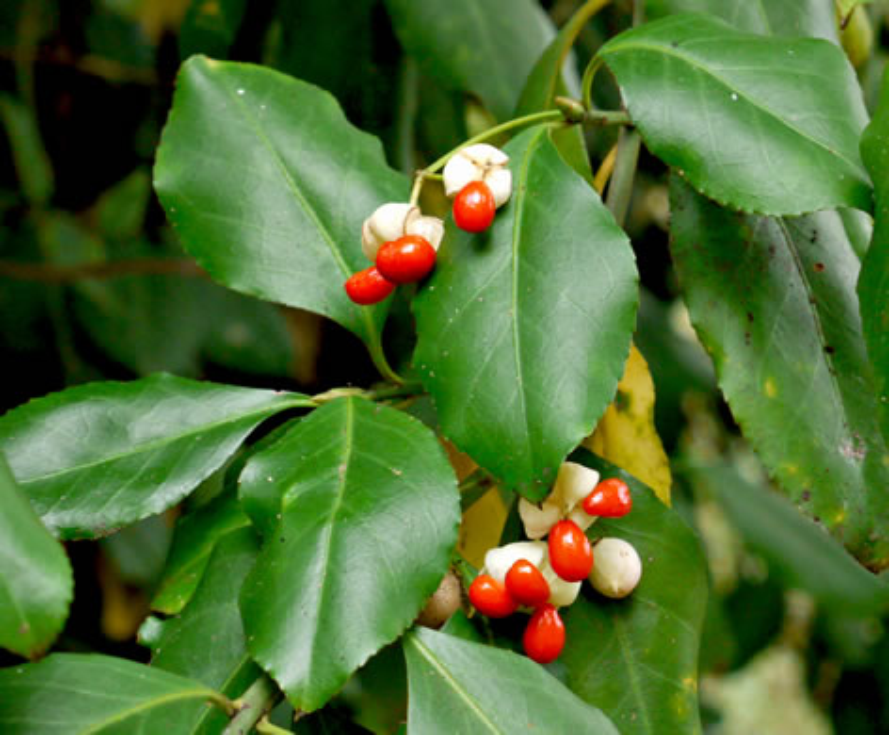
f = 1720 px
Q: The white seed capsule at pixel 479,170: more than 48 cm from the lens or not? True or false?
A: False.
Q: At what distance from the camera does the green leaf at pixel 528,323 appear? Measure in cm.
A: ~24.4 cm.
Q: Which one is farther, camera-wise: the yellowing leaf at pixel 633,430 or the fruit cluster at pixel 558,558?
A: The yellowing leaf.
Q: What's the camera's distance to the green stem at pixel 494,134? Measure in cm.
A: ~27.8 cm.
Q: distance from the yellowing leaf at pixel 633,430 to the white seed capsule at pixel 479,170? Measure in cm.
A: ~5.6 cm.
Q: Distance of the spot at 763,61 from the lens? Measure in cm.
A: ~25.8 cm.
